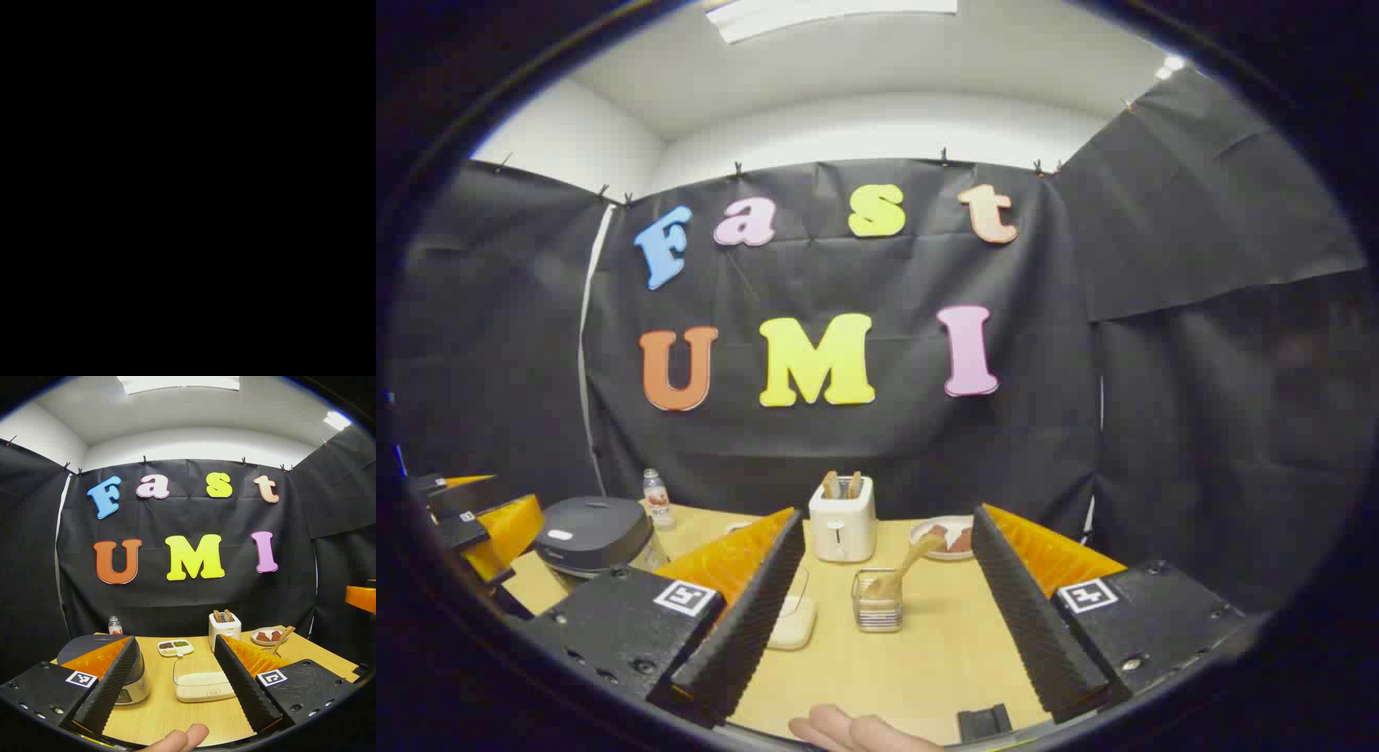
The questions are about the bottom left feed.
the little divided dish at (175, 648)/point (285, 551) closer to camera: the little divided dish at (175, 648)
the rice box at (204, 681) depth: 38.6 centimetres
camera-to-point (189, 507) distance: 98.1 centimetres
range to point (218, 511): 98.8 centimetres
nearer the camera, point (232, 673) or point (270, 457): point (232, 673)
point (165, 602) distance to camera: 91.3 centimetres
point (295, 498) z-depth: 92.4 centimetres
